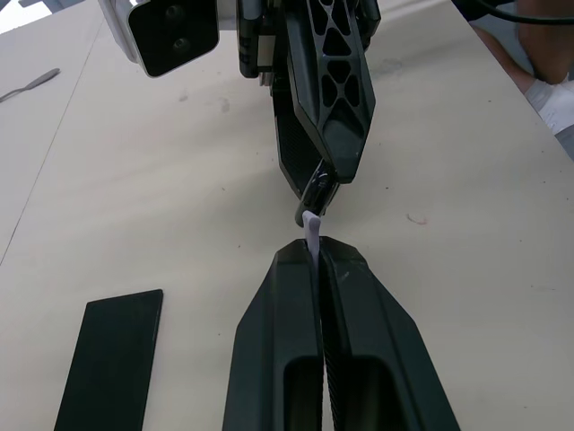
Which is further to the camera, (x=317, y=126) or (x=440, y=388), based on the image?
(x=317, y=126)

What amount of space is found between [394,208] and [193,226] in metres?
0.136

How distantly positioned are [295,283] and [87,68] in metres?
0.508

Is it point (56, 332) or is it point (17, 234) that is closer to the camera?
point (56, 332)

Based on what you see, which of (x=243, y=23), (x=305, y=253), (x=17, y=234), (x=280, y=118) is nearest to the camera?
(x=305, y=253)

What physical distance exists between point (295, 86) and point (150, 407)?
0.589ft

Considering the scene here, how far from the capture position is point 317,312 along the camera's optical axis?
0.065 m

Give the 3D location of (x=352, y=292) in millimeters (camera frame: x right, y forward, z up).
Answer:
(13, 70, -15)

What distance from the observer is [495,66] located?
0.246m

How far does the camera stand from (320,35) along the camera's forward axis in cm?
12.0

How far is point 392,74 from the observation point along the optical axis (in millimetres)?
271

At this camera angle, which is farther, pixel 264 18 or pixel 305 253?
pixel 264 18

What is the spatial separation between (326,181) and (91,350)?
0.189 metres

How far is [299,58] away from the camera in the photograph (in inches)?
4.71

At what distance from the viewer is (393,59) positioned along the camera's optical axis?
0.281 metres

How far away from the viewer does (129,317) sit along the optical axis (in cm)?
22.0

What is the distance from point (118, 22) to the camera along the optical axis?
143 millimetres

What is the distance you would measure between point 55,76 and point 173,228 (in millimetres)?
377

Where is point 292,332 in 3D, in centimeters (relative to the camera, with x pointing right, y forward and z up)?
(0.1, 6.1, -2.0)

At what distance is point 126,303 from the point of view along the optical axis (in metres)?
0.227

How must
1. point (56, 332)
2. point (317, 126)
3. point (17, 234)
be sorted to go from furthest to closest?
point (17, 234) → point (56, 332) → point (317, 126)

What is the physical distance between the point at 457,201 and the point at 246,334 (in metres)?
0.171

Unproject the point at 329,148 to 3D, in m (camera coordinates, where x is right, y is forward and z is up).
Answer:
(0.014, 0.111, 0.021)
